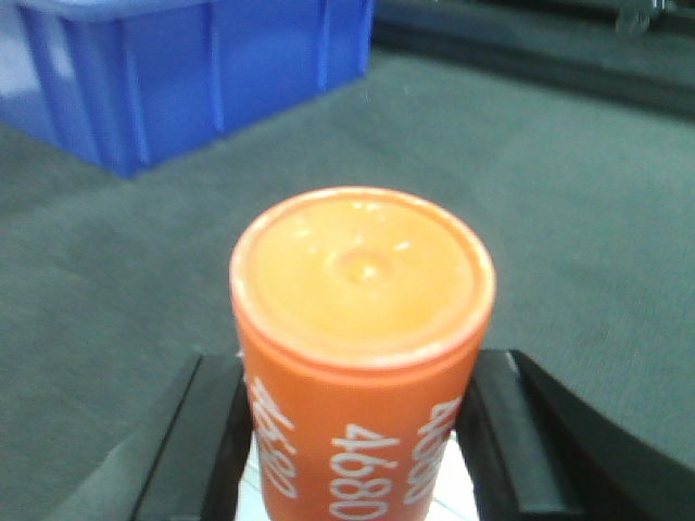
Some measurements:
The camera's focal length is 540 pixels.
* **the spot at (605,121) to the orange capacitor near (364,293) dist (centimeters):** 72.9
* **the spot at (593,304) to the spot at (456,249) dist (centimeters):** 36.0
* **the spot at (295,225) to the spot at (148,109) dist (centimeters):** 46.4
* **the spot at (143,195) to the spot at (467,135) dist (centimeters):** 37.8
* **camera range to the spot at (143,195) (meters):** 0.501
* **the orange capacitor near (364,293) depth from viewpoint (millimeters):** 84
